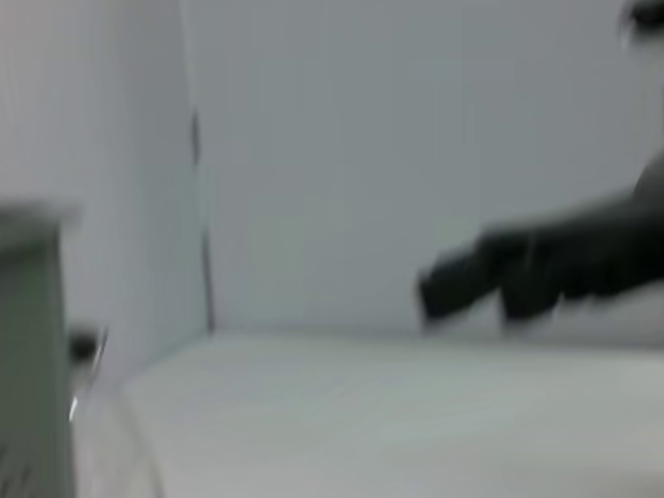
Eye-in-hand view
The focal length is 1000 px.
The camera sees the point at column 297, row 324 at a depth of 90.1 centimetres.
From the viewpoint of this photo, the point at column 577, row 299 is 39.1 centimetres away.
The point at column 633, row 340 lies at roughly 82.5 centimetres from the camera.
